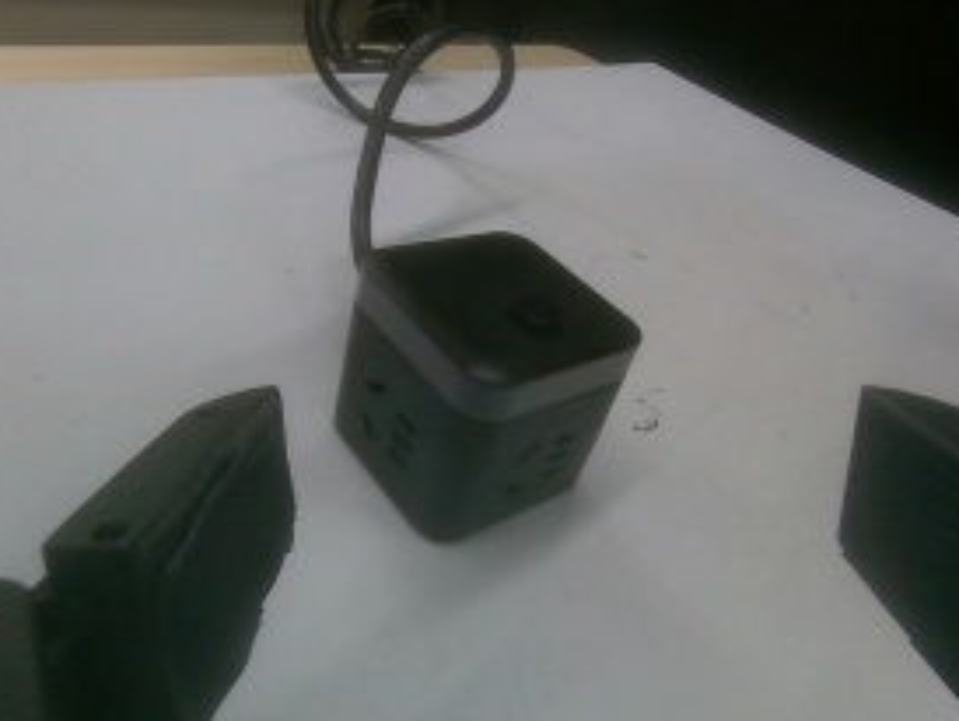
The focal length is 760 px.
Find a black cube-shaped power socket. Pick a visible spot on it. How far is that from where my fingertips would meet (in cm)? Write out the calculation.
Where the fingertips would meet: pixel (558, 435), depth ≈ 11.4 cm
Black cube-shaped power socket: pixel (491, 344), depth ≈ 17.8 cm
Ahead = object depth - fingertip depth = 17.8 - 11.4 = 6.4 cm
Right of the fingertips ≈ -1.0 cm
Down from the fingertips ≈ -1.7 cm
Total distance = sqrt(ahead^2 + right^2 + down^2) = sqrt(6.4^2 + (-1.0)^2 + (-1.7)^2) = 6.7 cm
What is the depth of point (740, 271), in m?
0.390
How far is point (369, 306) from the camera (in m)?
0.193
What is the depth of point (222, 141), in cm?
34.6
